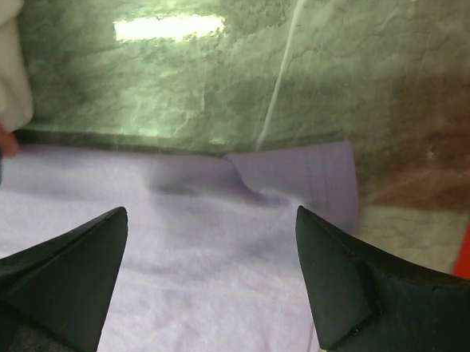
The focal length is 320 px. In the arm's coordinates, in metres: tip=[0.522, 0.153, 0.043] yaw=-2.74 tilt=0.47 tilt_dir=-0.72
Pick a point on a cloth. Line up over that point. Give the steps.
Cloth: at (210, 294)
Spot straight below the gripper: (218, 195)
Error right in the image ≈ -0.007 m
Error up in the image ≈ -0.078 m
Image right, in the arm's axes = (cos(yaw), sin(yaw)) = (cos(-2.74), sin(-2.74)) = (-0.920, -0.391)
Image up, in the arm's axes = (-sin(yaw), cos(yaw)) = (0.391, -0.920)
Move = error right · image right + error up · image up = -0.007 · (-0.920, -0.391) + (-0.078) · (0.391, -0.920) = (-0.024, 0.074) m
Goal = tip + move = (0.522, 0.153) + (-0.024, 0.074) = (0.498, 0.227) m
Distance to move = √((-0.024)² + 0.074²) = 0.078 m
Lined up before the move (within 0.02 m)? 0.078 ≥ 0.02, so no
